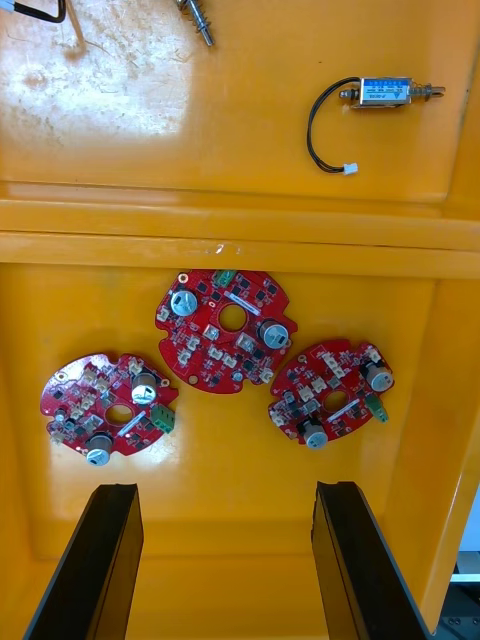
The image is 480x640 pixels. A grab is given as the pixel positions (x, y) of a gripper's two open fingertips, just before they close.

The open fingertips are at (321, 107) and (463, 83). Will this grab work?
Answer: Yes

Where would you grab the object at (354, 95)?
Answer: [[389, 127], [395, 61]]

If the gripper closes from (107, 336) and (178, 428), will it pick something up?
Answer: Yes

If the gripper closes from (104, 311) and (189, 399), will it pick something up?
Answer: No

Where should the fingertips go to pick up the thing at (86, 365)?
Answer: [[95, 338], [177, 428]]

